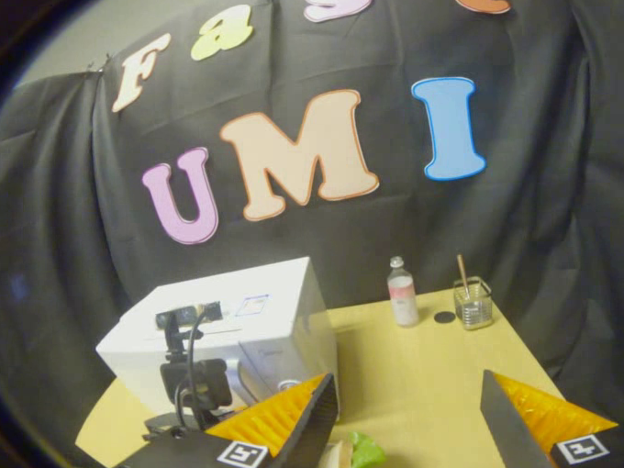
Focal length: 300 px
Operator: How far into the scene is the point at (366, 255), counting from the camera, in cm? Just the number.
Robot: 74.2
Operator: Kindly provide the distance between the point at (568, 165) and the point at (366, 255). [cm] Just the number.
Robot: 60.7
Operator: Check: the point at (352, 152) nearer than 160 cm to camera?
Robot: Yes
